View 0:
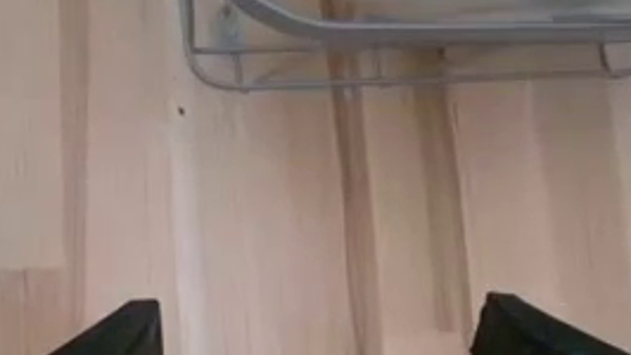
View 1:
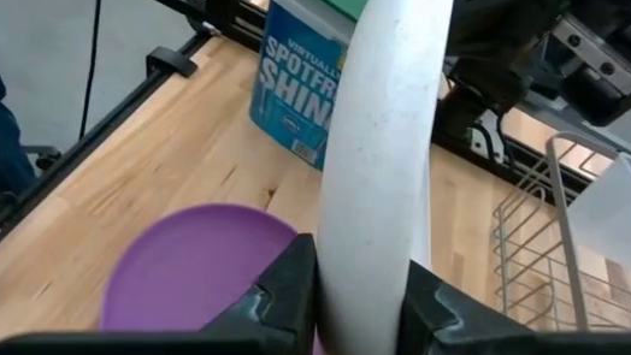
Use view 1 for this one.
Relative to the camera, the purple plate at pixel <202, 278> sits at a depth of thirty-five centimetres.
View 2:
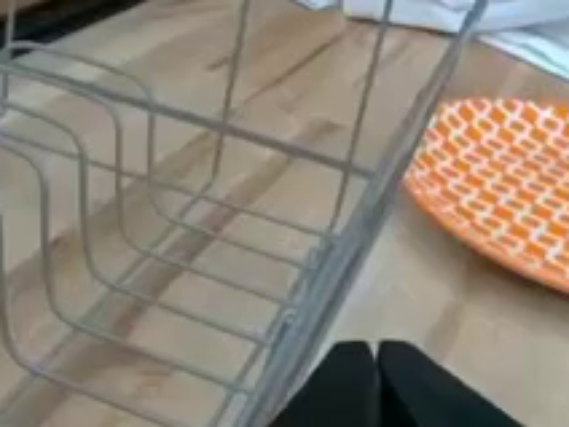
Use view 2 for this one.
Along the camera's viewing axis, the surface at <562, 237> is forty-five centimetres out.
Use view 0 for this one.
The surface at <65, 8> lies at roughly thirty-one centimetres from the camera.
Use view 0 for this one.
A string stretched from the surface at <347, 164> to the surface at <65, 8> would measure fourteen centimetres.
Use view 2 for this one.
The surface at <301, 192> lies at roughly forty-seven centimetres from the camera.
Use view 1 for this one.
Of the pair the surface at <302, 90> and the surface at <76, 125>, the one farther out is the surface at <76, 125>.
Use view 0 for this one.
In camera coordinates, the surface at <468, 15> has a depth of twenty-three centimetres.
